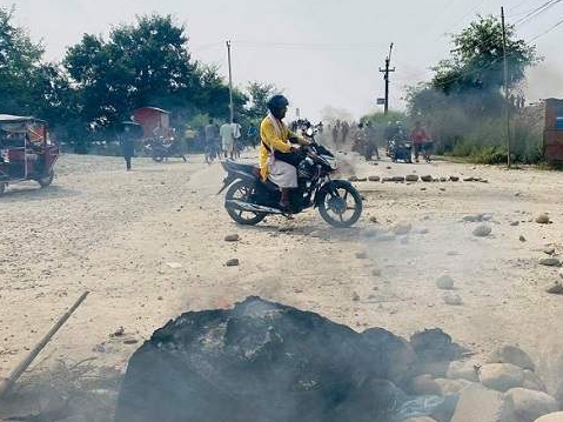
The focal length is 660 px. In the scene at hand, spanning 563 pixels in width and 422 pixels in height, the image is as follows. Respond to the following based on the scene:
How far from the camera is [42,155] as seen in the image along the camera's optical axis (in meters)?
17.3

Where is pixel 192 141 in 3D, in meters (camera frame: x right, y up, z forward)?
(-5.47, 4.27, 41.52)

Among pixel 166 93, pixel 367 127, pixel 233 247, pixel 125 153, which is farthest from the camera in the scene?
pixel 166 93

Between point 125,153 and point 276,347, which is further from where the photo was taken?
point 125,153

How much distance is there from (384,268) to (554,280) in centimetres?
170

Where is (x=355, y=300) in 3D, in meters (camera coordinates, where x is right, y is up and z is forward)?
(0.65, -0.79, 5.75)

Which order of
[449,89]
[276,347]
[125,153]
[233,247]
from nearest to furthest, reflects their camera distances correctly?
[276,347] < [233,247] < [125,153] < [449,89]

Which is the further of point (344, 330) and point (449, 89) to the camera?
point (449, 89)

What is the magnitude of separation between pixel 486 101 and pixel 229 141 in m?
15.6

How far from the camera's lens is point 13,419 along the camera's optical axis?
3.55m

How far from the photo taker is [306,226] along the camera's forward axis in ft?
32.8

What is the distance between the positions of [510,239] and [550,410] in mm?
5181

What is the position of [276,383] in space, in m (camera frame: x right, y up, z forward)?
(-0.02, -0.83, 3.14)

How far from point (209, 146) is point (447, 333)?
78.7 feet

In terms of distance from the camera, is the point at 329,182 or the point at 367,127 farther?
the point at 367,127

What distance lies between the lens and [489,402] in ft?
10.6

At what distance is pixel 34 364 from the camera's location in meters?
4.35

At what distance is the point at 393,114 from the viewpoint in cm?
5296

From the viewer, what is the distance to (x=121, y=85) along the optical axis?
47068 mm

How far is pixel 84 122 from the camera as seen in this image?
47113 millimetres

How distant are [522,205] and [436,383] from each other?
358 inches

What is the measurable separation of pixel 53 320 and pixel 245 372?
2.75 metres

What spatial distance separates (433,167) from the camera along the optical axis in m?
24.2
